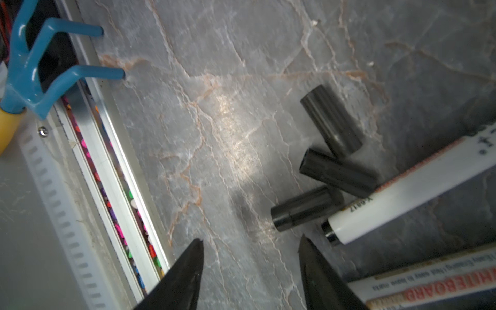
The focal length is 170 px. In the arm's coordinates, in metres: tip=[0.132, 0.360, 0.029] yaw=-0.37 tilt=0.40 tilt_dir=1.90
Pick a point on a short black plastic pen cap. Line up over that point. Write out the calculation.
Short black plastic pen cap: pixel (319, 202)
Spot straight below the gripper: (258, 228)
Gap right in the picture ≈ 0.034 m
Gap up in the picture ≈ 0.025 m
Picture right, in the arm's axes = (cos(yaw), sin(yaw)) = (cos(-0.37), sin(-0.37)) = (0.932, -0.362)
Picture up, in the arm's axes = (-sin(yaw), cos(yaw)) = (0.362, 0.932)
Move = gap right × picture right + gap up × picture up = 0.034 × (0.932, -0.362) + 0.025 × (0.362, 0.932) = (0.041, 0.011) m
Goal = tip + move = (0.132, 0.360) + (0.041, 0.011) = (0.173, 0.371) m
Length of the move = √(0.041² + 0.011²) = 0.042 m
Lined up already (within 0.02 m)? 0.042 ≥ 0.02, so no
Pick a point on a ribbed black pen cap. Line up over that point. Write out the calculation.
Ribbed black pen cap: pixel (319, 102)
Spot straight below the gripper: (258, 228)
Gap right in the picture ≈ 0.031 m
Gap up in the picture ≈ 0.073 m
Picture right, in the arm's axes = (cos(yaw), sin(yaw)) = (cos(-0.37), sin(-0.37)) = (0.932, -0.362)
Picture up, in the arm's axes = (-sin(yaw), cos(yaw)) = (0.362, 0.932)
Move = gap right × picture right + gap up × picture up = 0.031 × (0.932, -0.362) + 0.073 × (0.362, 0.932) = (0.055, 0.057) m
Goal = tip + move = (0.132, 0.360) + (0.055, 0.057) = (0.187, 0.417) m
Length of the move = √(0.055² + 0.057²) = 0.079 m
Lined up already (within 0.02 m)? 0.079 ≥ 0.02, so no
